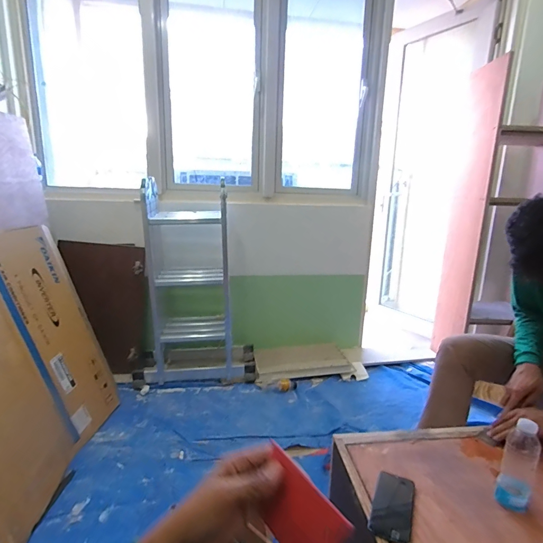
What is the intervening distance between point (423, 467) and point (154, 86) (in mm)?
1813

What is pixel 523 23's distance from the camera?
1697 mm

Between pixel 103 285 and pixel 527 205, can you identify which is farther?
pixel 103 285

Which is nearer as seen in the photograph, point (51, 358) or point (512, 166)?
point (51, 358)

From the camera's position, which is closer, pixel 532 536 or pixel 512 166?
pixel 532 536

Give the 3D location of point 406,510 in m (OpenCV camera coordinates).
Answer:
(0.262, 0.467, 0.678)

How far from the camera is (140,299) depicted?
174.8 cm

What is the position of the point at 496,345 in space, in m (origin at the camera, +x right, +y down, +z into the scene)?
(0.653, 0.216, 1.009)

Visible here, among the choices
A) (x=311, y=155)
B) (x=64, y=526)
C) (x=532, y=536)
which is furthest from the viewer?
(x=311, y=155)

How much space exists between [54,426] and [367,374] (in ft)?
4.509

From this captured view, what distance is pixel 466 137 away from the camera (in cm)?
228.5

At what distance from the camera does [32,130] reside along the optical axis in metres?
1.594

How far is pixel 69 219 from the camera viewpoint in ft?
5.384

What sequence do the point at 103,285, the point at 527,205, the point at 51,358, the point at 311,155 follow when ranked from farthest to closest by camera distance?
the point at 311,155 → the point at 103,285 → the point at 51,358 → the point at 527,205

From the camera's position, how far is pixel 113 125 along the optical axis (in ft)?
7.865

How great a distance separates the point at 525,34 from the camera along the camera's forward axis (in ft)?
5.551

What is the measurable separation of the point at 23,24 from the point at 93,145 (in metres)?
0.968

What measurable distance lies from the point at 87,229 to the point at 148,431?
965 mm

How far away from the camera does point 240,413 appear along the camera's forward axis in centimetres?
149.4

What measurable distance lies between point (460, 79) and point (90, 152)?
2431mm

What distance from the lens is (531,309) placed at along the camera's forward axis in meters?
1.083

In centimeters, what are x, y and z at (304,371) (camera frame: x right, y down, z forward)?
(17.0, 51.5, 178.7)

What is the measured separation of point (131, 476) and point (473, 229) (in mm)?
1753
